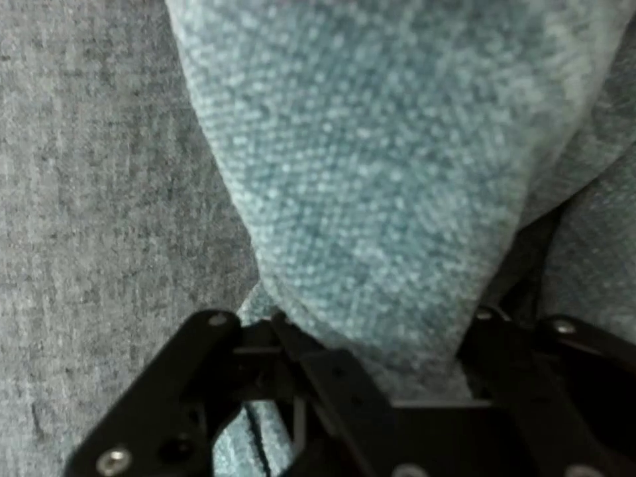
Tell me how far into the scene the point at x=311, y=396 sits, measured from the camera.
approx. 100 mm

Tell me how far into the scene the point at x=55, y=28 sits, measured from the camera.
approx. 163 mm

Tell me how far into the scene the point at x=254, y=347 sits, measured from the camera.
approx. 112 mm

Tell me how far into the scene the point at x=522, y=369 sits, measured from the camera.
approx. 99 mm

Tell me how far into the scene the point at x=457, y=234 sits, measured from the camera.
approx. 111 mm

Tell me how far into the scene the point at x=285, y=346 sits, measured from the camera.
approx. 114 mm

